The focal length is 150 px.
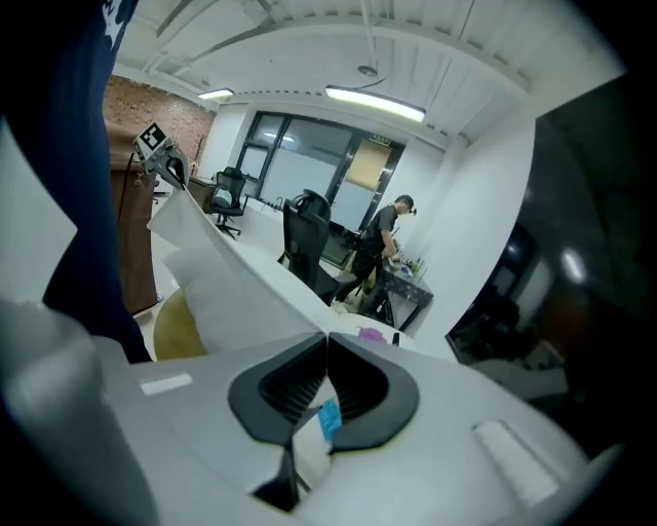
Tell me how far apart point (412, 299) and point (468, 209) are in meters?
1.002

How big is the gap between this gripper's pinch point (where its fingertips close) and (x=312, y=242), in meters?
0.801

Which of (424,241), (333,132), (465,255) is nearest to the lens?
(465,255)

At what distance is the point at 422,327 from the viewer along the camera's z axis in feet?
3.574

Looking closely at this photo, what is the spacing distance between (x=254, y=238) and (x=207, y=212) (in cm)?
91.5

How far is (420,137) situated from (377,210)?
4.451 feet

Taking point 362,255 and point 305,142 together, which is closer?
point 362,255

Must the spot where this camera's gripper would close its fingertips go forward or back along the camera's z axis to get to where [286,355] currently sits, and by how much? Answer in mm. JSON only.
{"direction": "back", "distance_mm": 33}

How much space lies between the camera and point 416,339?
107.5 cm

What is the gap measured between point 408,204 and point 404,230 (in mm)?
626

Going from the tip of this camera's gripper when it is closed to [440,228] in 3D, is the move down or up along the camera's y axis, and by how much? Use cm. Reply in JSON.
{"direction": "up", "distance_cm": 41.5}

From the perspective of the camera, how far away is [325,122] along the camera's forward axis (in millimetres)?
2446

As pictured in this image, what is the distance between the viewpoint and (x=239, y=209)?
7.503 feet

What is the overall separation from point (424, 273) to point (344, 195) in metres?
1.979

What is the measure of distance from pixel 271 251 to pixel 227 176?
152.3cm

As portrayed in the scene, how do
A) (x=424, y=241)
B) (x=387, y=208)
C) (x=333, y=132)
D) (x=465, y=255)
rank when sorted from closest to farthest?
(x=465, y=255) < (x=387, y=208) < (x=424, y=241) < (x=333, y=132)

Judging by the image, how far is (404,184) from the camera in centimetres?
213.2

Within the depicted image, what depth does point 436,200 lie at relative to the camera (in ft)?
5.885

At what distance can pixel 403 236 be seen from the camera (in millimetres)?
2135

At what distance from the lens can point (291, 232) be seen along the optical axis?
1125mm

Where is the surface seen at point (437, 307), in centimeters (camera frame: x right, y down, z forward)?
(83.6, 36.7, 102.7)

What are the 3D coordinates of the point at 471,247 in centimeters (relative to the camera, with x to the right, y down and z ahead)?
(107.0, -9.6, 92.5)

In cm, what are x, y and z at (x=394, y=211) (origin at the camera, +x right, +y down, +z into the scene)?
(72.7, -53.9, 160.6)

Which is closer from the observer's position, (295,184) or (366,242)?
(366,242)

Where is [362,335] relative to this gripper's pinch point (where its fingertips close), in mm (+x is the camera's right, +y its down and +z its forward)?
(234, 452, 862)

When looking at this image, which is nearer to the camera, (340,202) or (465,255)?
(465,255)

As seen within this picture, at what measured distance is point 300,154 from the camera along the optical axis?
2770mm
